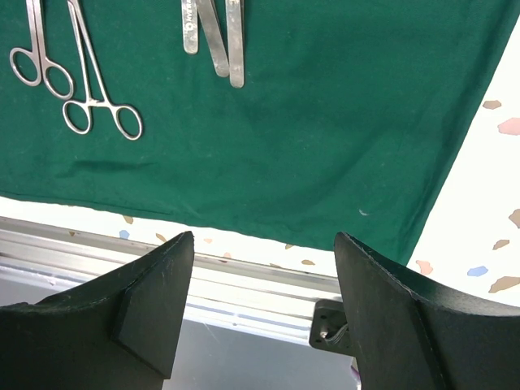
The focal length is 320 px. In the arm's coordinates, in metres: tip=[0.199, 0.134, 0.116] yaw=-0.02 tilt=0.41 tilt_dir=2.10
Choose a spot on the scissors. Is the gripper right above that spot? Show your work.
Scissors: pixel (38, 57)
Spot straight below the gripper: (296, 154)
Offset right in the picture ≈ -0.199 m
Offset up in the picture ≈ 0.063 m
Picture right, in the arm's axes = (cos(yaw), sin(yaw)) = (cos(-0.02), sin(-0.02)) = (1.000, -0.020)
Picture up, in the arm's axes = (-sin(yaw), cos(yaw)) = (0.020, 1.000)
Move = offset right × picture right + offset up × picture up = -0.199 × (1.000, -0.020) + 0.063 × (0.020, 1.000) = (-0.198, 0.067) m
Goal = tip + move = (0.199, 0.134) + (-0.198, 0.067) = (0.001, 0.201) m
Distance to move = √((-0.198)² + 0.067²) = 0.209 m
Lined up (within 0.02 m)? 0.209 ≥ 0.02, so no
